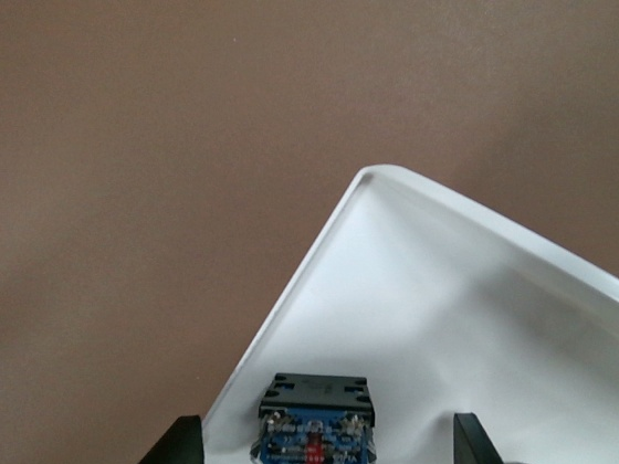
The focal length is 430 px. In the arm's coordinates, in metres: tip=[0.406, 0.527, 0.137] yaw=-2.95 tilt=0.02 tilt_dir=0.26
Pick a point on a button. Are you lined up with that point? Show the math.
Button: pixel (316, 460)
Where the gripper would land: (328, 422)
Offset right in the picture: about -0.001 m
Offset up in the picture: about 0.007 m (as if seen from straight overhead; perspective puts the point's pixel below the landing spot)
Picture right, in the arm's axes = (cos(yaw), sin(yaw)) = (cos(-2.95), sin(-2.95)) = (-0.982, -0.190)
Picture up, in the arm's axes = (-sin(yaw), cos(yaw)) = (0.190, -0.982)
Move = offset right * picture right + offset up * picture up = -0.001 * (-0.982, -0.190) + 0.007 * (0.190, -0.982) = (0.002, -0.007) m
New position = tip + move = (0.406, 0.527) + (0.002, -0.007) = (0.408, 0.520) m
Distance to move = sqrt(0.002^2 + (-0.007)^2) = 0.007 m
Lined up (within 0.02 m)? 0.007 < 0.02, so yes
